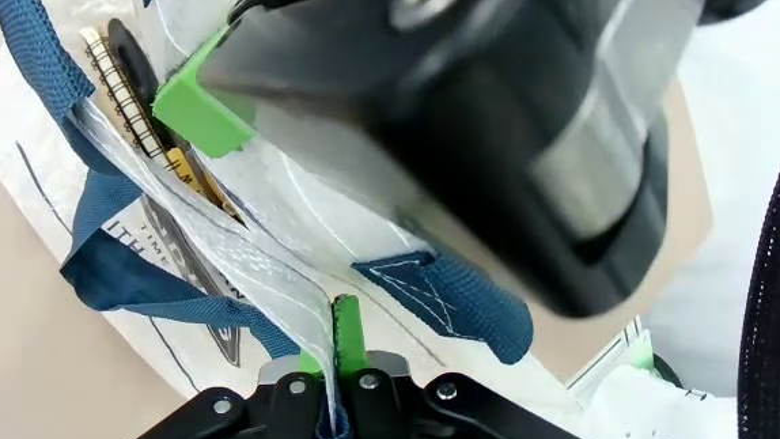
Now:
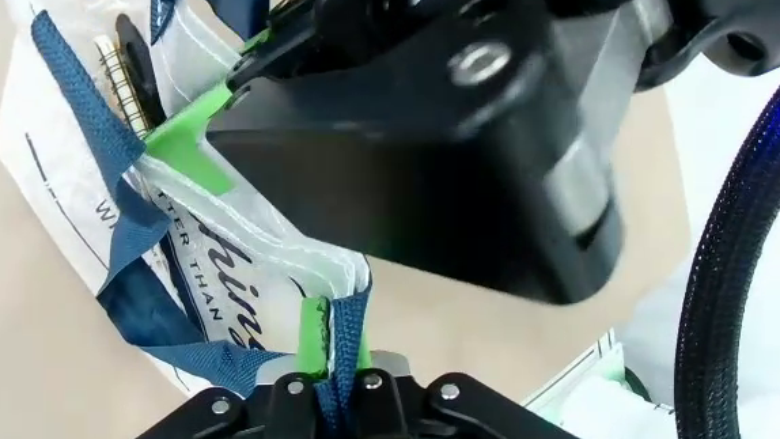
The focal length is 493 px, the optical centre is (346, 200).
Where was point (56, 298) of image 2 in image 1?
[59, 312]
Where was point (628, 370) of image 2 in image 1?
[657, 357]
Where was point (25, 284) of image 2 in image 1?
[26, 299]
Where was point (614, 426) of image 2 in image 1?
[647, 415]
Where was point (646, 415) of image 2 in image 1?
[678, 402]
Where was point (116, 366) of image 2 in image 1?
[124, 379]
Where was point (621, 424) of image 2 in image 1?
[653, 413]
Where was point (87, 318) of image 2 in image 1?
[92, 331]
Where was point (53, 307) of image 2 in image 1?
[56, 322]
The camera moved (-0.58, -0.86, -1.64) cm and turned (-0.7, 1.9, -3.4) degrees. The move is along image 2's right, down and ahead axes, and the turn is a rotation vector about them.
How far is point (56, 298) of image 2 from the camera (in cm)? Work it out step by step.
Match in image 1: (59, 312)
Lens distortion: too large to triangulate
Depth ≈ 31.9 cm
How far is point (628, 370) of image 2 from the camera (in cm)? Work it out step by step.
Match in image 1: (657, 357)
Lens distortion: too large to triangulate
Depth ≈ 79.1 cm
